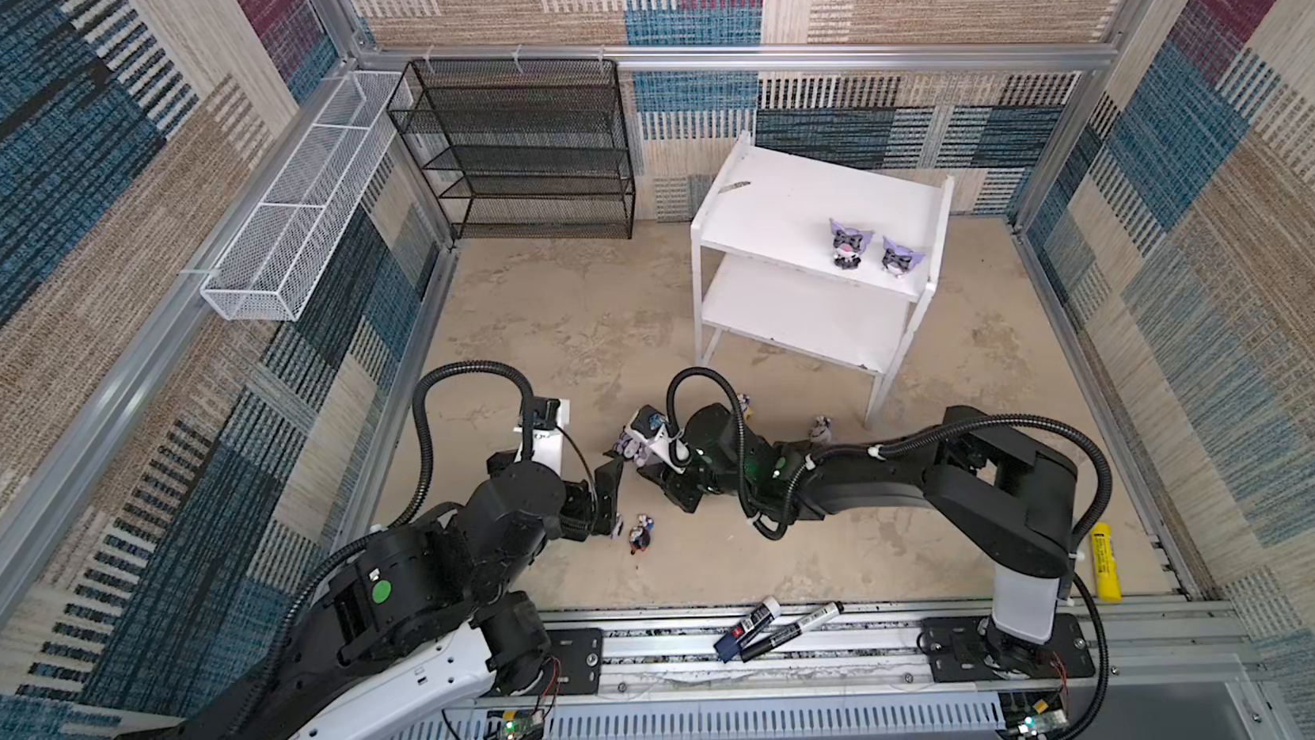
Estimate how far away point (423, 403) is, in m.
0.503
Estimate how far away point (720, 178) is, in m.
0.787
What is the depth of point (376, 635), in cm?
43.5
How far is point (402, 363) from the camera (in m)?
1.096
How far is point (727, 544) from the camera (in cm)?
84.4
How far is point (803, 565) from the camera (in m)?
0.824
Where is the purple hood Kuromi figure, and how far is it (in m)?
(896, 260), 0.680 m
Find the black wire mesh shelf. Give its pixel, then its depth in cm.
(513, 158), 114.0 cm
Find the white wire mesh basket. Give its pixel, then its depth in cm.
(329, 173), 82.3 cm
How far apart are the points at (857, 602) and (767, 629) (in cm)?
13.6
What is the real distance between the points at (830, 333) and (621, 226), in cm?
43.1
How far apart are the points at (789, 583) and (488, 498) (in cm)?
49.7
